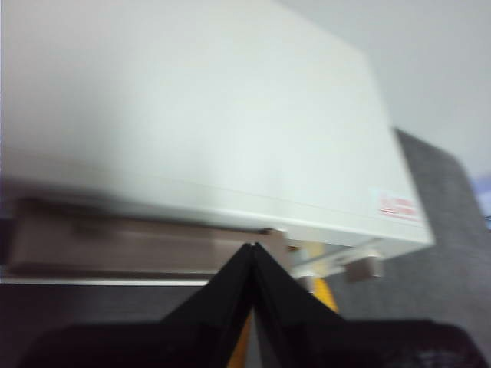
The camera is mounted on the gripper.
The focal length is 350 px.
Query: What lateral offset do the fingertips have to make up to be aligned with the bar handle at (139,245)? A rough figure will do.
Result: Left: 5 cm.
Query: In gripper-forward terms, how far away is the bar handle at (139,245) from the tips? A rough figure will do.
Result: 3 cm.
